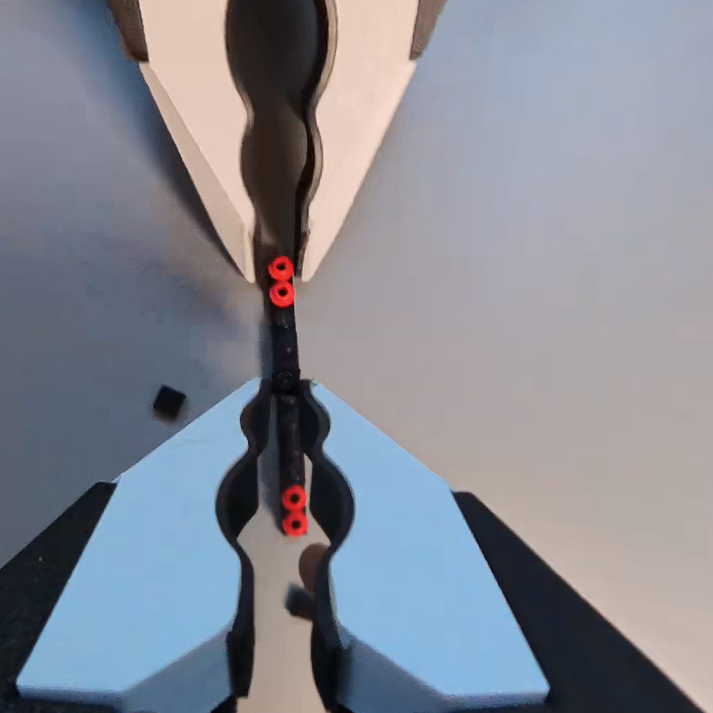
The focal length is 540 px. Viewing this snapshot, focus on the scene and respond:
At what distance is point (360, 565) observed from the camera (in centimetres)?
7.7

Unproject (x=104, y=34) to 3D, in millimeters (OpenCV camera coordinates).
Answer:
(-83, -102, 183)

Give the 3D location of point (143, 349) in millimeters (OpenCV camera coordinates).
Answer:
(-69, -1, 168)

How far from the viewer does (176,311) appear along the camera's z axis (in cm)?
17.2

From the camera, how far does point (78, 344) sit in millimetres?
164

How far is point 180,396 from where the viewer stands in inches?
6.47

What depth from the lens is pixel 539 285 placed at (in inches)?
7.86

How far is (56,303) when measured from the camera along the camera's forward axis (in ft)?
0.539

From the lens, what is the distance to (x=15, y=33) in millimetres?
177

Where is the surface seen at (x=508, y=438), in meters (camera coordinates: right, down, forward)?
(0.050, 0.030, 0.188)

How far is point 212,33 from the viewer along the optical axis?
13.1cm

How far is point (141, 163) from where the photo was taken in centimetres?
17.8
